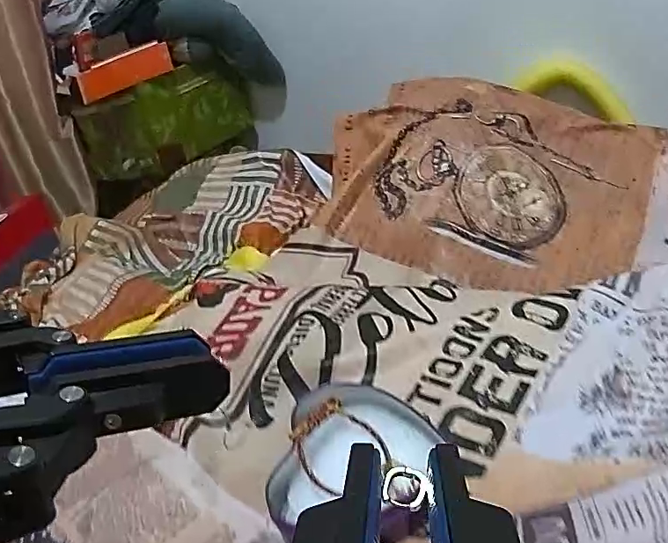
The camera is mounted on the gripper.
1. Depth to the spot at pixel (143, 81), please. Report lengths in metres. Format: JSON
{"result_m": 1.463}
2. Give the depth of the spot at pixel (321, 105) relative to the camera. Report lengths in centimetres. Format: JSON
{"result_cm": 172.4}
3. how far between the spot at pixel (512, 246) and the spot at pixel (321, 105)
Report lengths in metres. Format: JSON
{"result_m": 1.301}
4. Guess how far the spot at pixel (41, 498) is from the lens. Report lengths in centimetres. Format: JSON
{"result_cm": 9.8}
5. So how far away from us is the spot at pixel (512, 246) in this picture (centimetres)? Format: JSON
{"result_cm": 55.3}
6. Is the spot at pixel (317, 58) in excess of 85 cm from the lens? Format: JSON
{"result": true}
